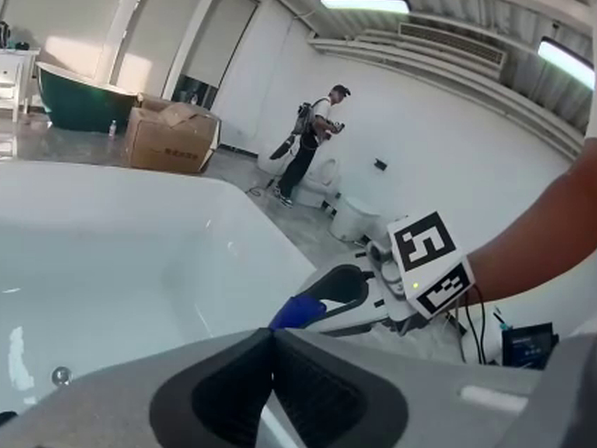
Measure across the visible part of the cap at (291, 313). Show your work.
Real size ≈ 6.5 cm
Edge pixels: (271, 320), (323, 303)
Size in pixels = √((323 - 271)² + (320 - 303)²) = 55 px
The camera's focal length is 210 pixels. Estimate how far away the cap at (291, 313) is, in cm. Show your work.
Distance from the camera = focal length × real size / size in pixels = 210 × 6.5 / 55 = 24.8 cm
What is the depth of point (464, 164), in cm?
219.3
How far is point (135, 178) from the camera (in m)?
0.664
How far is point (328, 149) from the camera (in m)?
3.577
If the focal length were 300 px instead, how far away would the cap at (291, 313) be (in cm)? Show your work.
Distance from the camera = focal length × real size / size in pixels = 300 × 6.5 / 55 = 35.5 cm
